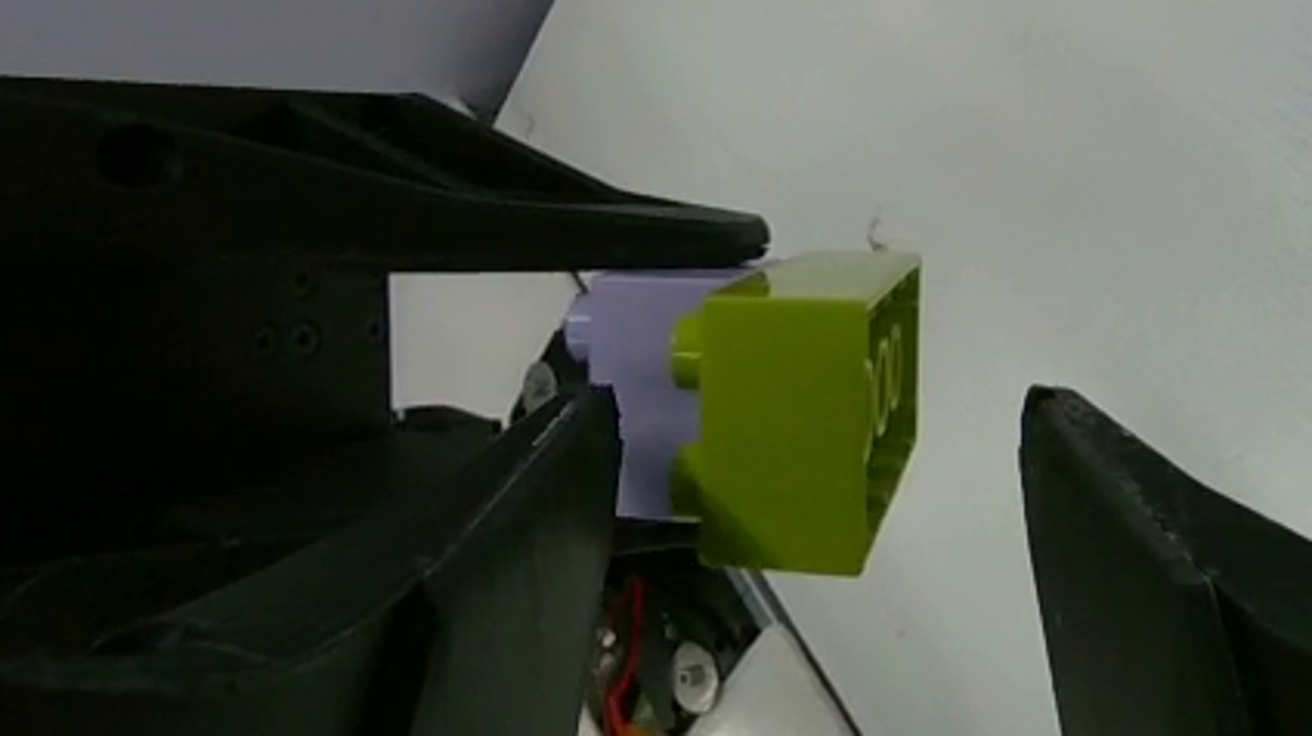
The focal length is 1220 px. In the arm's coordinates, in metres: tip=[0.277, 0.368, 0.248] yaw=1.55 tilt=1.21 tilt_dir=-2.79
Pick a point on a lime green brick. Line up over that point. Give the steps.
Lime green brick: at (806, 406)
Where the gripper would land: (815, 409)
Error right in the image: about 0.006 m
Error up in the image: about 0.000 m
Image right, in the arm's axes = (cos(yaw), sin(yaw)) = (cos(1.55), sin(1.55)) = (0.021, 1.000)
Image up, in the arm's axes = (-sin(yaw), cos(yaw)) = (-1.000, 0.021)
Move = error right * image right + error up * image up = 0.006 * (0.021, 1.000) + 0.000 * (-1.000, 0.021) = (0.000, 0.006) m
New position = tip + move = (0.277, 0.368) + (0.000, 0.006) = (0.277, 0.374) m
Length of the move = sqrt(0.000^2 + 0.006^2) = 0.006 m
Lined up to begin with (within 0.02 m)? 0.006 < 0.02, so yes
